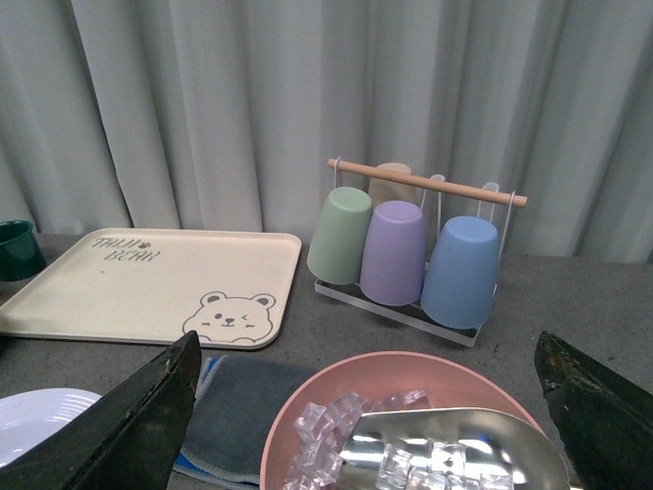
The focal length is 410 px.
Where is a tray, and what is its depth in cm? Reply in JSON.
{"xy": [128, 285], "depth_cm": 59.8}
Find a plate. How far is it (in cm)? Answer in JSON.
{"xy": [33, 415], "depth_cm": 38.8}
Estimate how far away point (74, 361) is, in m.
0.478
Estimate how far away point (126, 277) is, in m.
0.616
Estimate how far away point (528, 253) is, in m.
0.706
